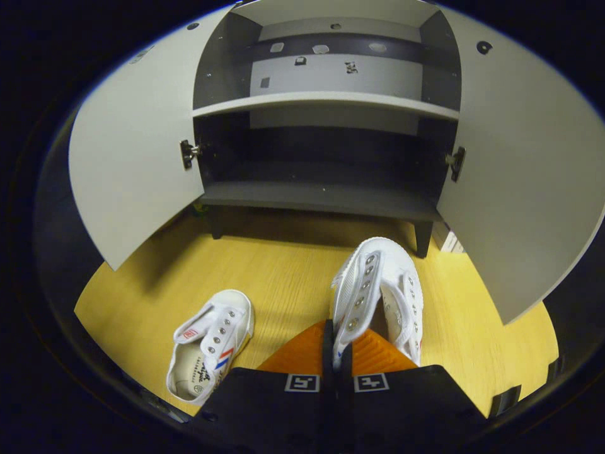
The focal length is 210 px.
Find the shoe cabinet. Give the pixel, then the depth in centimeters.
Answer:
(324,157), 57.6 centimeters

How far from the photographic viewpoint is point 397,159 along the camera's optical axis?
52.9 cm

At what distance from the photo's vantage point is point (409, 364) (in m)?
0.067

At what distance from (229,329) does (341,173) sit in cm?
42.2

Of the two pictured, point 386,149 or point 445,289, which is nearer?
point 445,289

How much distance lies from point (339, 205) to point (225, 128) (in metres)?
0.364

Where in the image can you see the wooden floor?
(284, 271)

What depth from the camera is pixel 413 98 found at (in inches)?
15.09

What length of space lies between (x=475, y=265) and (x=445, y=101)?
14.29 inches

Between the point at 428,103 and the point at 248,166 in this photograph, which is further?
the point at 248,166

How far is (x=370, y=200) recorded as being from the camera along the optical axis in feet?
1.085

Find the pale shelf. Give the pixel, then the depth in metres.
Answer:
(326,101), 0.261 metres

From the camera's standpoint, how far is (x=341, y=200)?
33.4 cm

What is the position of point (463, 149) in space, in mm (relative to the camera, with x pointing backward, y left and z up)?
(-198, -223, 131)

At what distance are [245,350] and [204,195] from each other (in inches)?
13.09

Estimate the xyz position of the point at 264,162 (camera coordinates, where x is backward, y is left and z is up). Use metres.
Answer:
(-0.561, 0.117, 0.212)

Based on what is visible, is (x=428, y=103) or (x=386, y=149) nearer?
(x=428, y=103)

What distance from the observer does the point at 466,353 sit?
0.539 feet

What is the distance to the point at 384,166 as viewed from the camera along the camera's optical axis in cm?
51.4

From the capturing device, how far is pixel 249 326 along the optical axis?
0.241 metres
